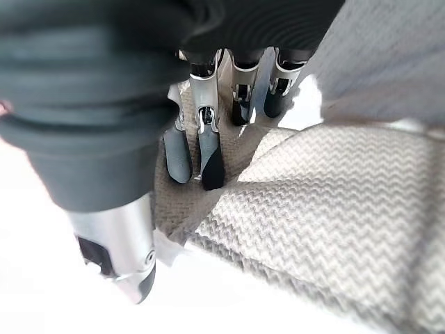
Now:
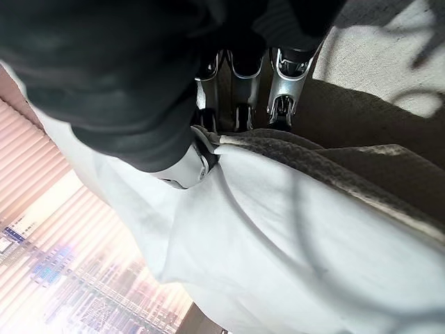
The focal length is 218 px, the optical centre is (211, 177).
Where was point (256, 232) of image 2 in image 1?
out of view
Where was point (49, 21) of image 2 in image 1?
on the gripper
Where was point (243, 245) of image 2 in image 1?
out of view
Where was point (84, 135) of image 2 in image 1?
on the gripper
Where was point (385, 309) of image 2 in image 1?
out of view
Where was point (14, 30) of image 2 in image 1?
on the gripper
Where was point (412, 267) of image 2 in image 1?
out of view
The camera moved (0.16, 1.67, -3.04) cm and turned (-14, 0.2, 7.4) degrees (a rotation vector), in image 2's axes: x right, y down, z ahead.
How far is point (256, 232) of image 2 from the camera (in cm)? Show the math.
In image 1: out of view, so can't triangulate
Estimated depth ≈ 10.5 cm
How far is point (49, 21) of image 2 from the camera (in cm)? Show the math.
In image 1: it moves with the camera, so can't triangulate
Estimated depth ≈ 3.7 cm
